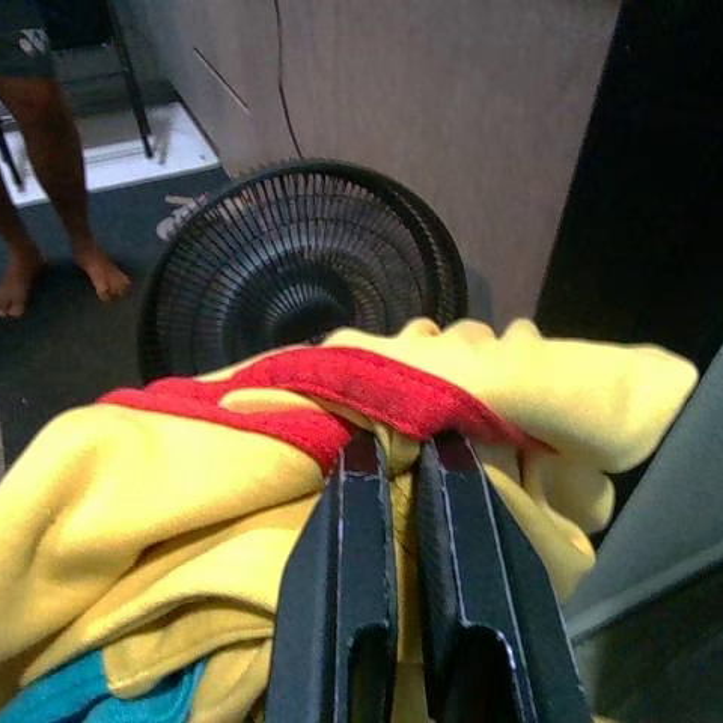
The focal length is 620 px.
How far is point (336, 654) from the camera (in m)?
0.067
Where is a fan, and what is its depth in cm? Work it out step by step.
Location: (311, 247)
Edges: (148, 287), (445, 227)
Span in pixels = √((445 - 148)² + (287 - 227)²) = 303 px
Real span ≈ 28.8 cm
Distance from the camera = focal length × real span / span in pixels = 620 × 28.8 / 303 = 58.9 cm
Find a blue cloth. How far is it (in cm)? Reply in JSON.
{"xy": [74, 693], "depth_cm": 10.6}
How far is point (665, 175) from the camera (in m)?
0.393
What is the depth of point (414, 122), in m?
0.725
